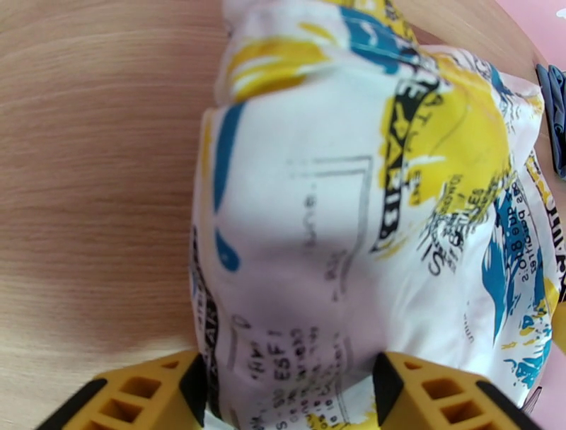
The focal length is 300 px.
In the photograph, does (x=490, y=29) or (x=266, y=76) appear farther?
(x=490, y=29)

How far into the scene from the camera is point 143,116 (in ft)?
0.316

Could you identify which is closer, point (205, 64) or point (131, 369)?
point (131, 369)

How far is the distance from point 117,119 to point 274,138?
76 millimetres

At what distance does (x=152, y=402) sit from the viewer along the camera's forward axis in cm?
5.7

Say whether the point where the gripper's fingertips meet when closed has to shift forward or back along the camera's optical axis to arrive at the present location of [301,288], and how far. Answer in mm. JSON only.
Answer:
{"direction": "back", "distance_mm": 25}

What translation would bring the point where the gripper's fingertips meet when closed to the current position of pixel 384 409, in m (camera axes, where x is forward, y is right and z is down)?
(-0.014, 0.029, 0.012)

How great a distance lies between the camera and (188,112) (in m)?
0.103

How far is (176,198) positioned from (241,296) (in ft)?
0.182

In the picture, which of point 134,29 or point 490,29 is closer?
point 134,29

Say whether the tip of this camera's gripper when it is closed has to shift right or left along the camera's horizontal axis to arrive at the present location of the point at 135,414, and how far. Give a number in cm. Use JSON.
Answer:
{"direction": "left", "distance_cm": 4.3}

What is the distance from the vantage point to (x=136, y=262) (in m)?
0.098

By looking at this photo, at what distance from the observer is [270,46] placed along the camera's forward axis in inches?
2.09

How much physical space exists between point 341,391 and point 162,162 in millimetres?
102

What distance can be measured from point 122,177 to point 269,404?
0.091m

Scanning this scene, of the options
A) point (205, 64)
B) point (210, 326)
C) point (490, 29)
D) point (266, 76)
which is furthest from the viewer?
point (490, 29)

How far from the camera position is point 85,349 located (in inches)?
3.48

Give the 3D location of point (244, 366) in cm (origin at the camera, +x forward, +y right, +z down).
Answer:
(7.2, -1.1, 3.9)

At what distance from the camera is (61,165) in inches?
3.31

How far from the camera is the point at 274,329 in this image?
68mm

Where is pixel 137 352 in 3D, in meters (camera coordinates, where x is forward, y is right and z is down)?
(0.098, -0.059, 0.052)

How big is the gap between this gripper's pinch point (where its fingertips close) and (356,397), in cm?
2.7

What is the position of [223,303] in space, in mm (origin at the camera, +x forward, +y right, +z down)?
(66, -14, 19)

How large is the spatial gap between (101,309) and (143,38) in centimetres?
10.9

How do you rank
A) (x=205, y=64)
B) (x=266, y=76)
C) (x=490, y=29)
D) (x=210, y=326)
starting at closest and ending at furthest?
(x=266, y=76) → (x=210, y=326) → (x=205, y=64) → (x=490, y=29)

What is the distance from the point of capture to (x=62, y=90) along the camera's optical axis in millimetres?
81

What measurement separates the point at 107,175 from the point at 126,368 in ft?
0.219
